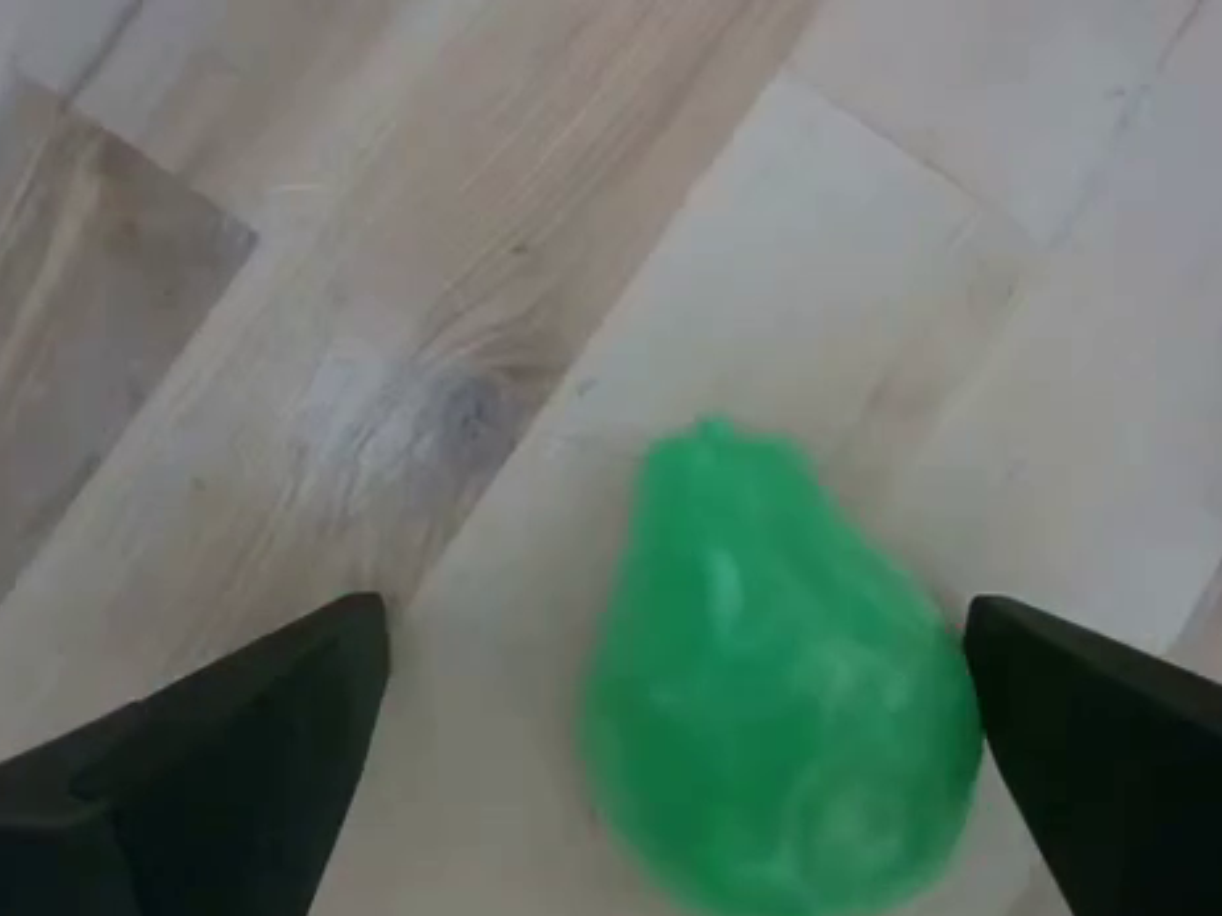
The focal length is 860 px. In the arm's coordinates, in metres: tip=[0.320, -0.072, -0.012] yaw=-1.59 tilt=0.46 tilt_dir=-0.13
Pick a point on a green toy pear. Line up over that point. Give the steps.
Green toy pear: pixel (779, 687)
Where the gripper would land: (691, 632)
Error right in the picture: about 0.008 m
Error up in the picture: about -0.006 m
Picture right, in the arm's axes = (cos(yaw), sin(yaw)) = (cos(-1.59), sin(-1.59)) = (-0.019, -1.000)
Picture up, in the arm's axes = (-sin(yaw), cos(yaw)) = (1.000, -0.019)
Move = error right * picture right + error up * picture up = 0.008 * (-0.019, -1.000) + (-0.006) * (1.000, -0.019) = (-0.006, -0.008) m
Target = tip + move = (0.320, -0.072) + (-0.006, -0.008) = (0.314, -0.080) m
Distance to move = sqrt((-0.006)^2 + (-0.008)^2) = 0.010 m
Lined up already (within 0.02 m)? 0.010 < 0.02, so yes
